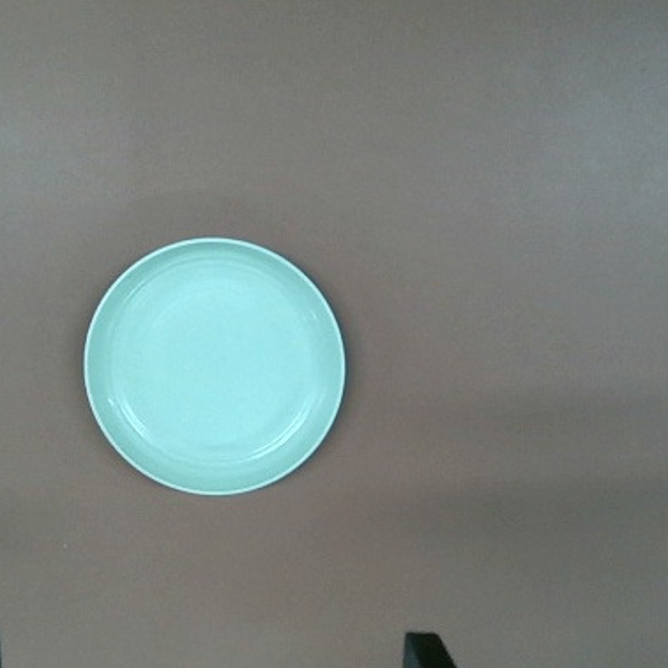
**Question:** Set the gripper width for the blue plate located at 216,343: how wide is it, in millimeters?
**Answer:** Side to side, the width of the blue plate located at 216,343 is about 197 millimeters.

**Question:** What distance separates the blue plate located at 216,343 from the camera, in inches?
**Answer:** The blue plate located at 216,343 sits 21.1 inches from the camera.

